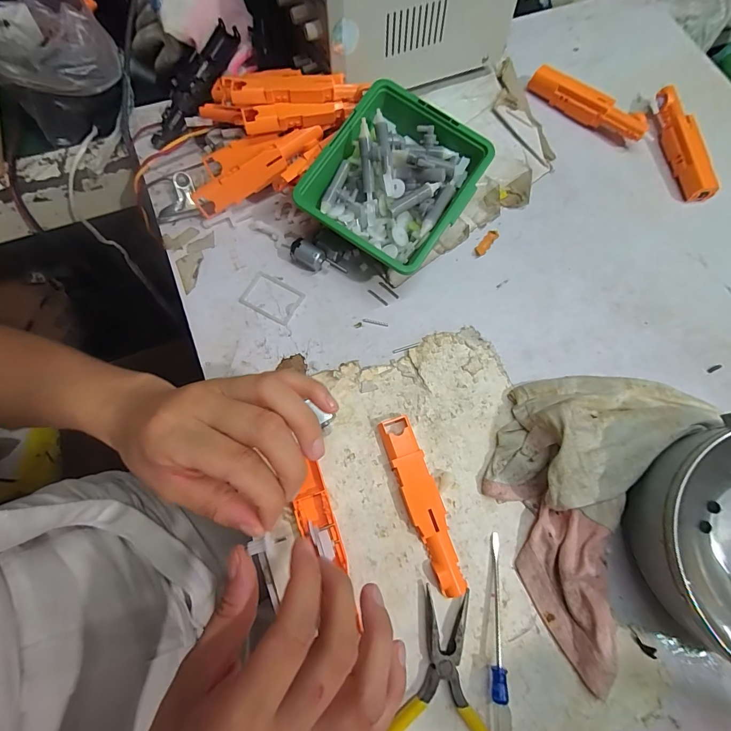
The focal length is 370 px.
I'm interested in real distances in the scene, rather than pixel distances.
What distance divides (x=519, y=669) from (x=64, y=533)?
353mm

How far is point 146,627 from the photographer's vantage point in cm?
28.2

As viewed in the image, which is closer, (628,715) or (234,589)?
(234,589)

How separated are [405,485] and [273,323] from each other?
0.159 meters

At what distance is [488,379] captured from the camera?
0.947 ft

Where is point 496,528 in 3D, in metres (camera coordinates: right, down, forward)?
(0.091, 0.113, 0.257)

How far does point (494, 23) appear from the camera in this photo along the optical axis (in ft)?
1.091

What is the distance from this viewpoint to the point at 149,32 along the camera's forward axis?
0.344 m

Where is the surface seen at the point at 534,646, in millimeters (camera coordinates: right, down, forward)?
(108, 180, 237)

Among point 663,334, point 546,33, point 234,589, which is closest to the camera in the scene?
point 234,589

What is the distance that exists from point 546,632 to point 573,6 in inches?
24.12

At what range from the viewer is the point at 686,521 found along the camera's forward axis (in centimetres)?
23.3

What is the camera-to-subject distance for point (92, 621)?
266 mm

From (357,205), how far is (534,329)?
17.7cm

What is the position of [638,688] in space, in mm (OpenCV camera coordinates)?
(170, 201, 231)

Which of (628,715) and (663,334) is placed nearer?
(628,715)

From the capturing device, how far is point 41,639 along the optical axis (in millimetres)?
239

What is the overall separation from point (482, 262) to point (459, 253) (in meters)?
0.022

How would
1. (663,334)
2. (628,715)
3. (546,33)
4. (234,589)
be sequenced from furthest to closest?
(546,33) → (663,334) → (628,715) → (234,589)

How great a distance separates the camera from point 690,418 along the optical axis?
25.3cm

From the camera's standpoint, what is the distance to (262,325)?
29.5cm

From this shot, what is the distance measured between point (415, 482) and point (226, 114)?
32.6cm

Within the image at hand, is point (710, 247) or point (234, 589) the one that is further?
point (710, 247)
